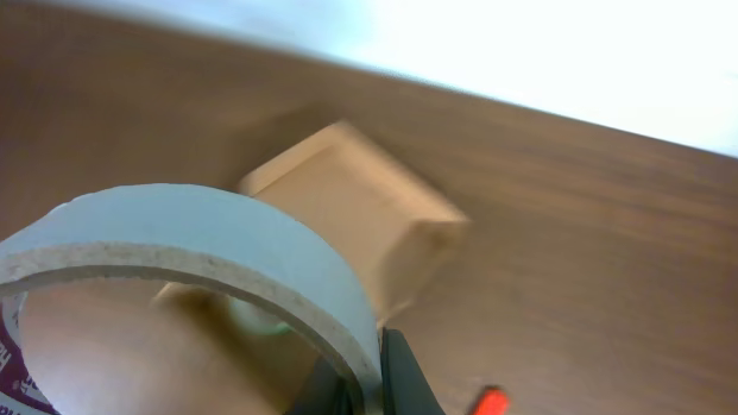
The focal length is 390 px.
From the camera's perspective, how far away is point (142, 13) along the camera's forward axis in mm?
626

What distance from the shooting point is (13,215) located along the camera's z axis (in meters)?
0.53

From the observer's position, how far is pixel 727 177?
19.73 inches

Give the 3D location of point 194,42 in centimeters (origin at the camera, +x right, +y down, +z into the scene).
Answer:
(-27.8, -26.3, 60.7)

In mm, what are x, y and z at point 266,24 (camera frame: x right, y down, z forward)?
(-151, -271, 565)

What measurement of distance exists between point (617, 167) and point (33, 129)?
0.84 metres

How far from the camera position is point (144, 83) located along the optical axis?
58.7cm

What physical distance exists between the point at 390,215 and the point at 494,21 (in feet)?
0.85

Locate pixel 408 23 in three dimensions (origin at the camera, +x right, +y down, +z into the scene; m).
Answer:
(0.049, -0.228, 0.475)

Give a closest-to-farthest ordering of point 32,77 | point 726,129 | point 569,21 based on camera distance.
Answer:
1. point 569,21
2. point 726,129
3. point 32,77

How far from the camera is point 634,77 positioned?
0.44 m

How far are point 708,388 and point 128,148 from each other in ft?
2.61

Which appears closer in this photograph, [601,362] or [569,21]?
[569,21]

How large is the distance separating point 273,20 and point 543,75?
1.241 ft

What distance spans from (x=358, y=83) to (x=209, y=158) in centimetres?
24.0

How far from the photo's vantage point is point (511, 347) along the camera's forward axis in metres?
0.45

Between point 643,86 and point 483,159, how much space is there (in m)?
0.20

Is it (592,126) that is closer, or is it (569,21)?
(569,21)

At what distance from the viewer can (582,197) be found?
19.77 inches

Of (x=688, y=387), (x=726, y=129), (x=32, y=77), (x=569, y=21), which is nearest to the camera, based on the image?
(x=569, y=21)

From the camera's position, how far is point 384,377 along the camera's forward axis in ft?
0.23

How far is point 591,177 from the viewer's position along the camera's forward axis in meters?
0.51

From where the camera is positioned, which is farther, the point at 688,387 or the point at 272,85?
the point at 272,85
